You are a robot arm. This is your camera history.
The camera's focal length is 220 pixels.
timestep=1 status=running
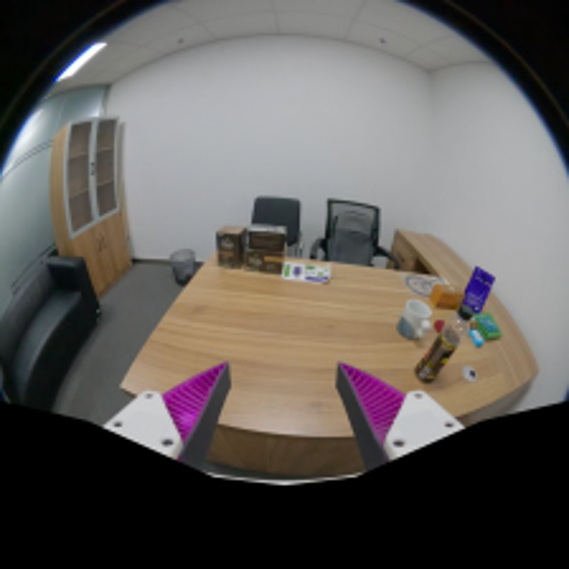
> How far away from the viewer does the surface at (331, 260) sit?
Relative to the camera, the surface at (331, 260) sits at a depth of 152.3 centimetres.
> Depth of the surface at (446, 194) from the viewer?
The distance from the camera to the surface at (446, 194) is 142.0 centimetres.
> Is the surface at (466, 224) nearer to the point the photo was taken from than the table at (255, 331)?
no
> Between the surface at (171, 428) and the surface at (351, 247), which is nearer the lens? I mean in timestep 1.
Of the surface at (351, 247) and the surface at (171, 428), the shallower in depth is the surface at (171, 428).
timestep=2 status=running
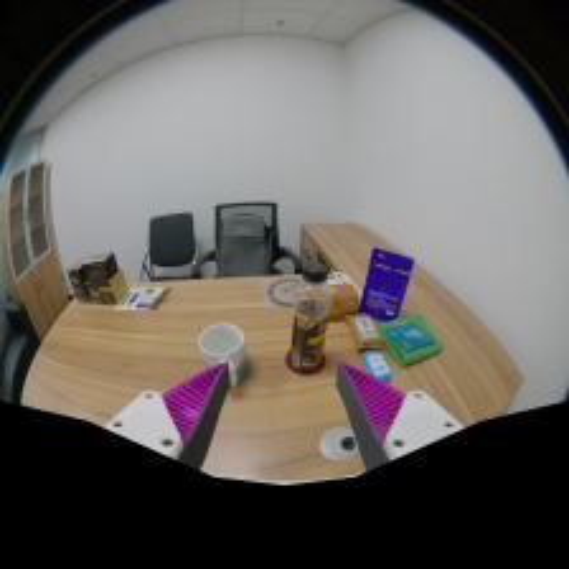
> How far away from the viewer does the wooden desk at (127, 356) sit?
The picture puts the wooden desk at (127, 356) at a depth of 43.0 centimetres.
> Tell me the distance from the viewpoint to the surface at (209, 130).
The depth of the surface at (209, 130) is 135.3 centimetres.
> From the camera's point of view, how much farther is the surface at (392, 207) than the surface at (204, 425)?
Taking the surface at (204, 425) as the reference, the surface at (392, 207) is farther away by 108.0 centimetres.
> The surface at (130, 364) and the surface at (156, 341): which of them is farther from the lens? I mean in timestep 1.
For the surface at (130, 364) versus the surface at (156, 341), the deeper object is the surface at (130, 364).
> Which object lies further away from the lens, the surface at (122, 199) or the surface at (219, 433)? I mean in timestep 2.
Out of the surface at (122, 199) and the surface at (219, 433), the one further from the camera is the surface at (122, 199).
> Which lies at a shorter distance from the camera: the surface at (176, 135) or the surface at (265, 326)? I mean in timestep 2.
For the surface at (176, 135) versus the surface at (265, 326), closer to the camera is the surface at (265, 326).
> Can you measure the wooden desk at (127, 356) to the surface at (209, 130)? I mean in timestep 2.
The vector from the wooden desk at (127, 356) to the surface at (209, 130) has a length of 167.2 centimetres.
